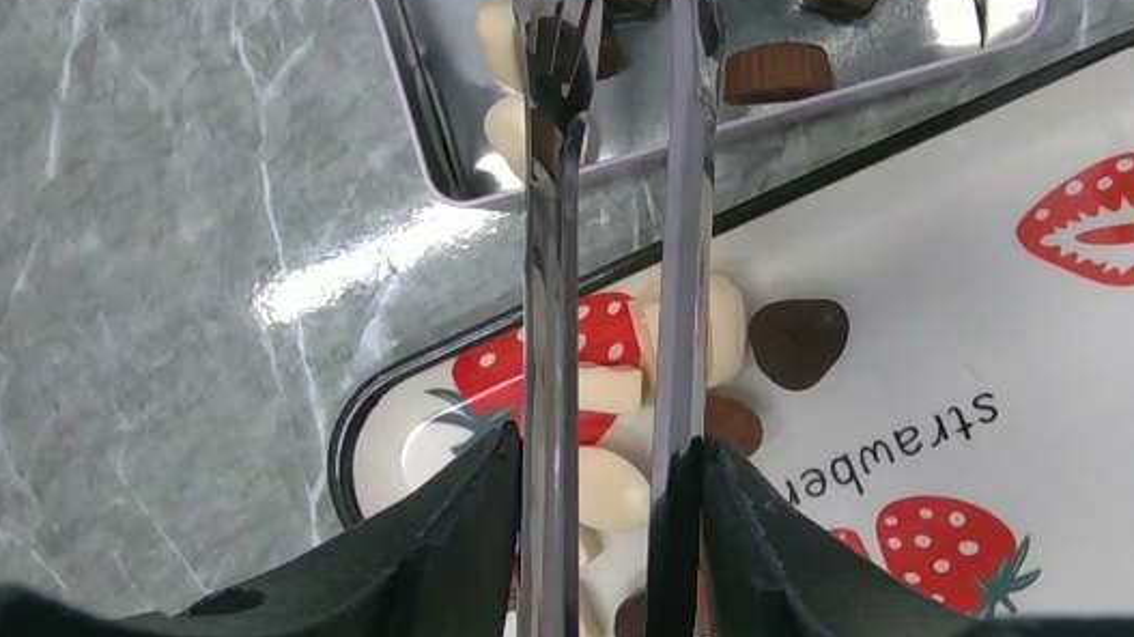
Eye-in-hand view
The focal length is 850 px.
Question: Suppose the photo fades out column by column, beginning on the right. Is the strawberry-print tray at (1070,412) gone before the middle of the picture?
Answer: Yes.

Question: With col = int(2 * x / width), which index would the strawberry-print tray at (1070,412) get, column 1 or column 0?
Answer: Column 1.

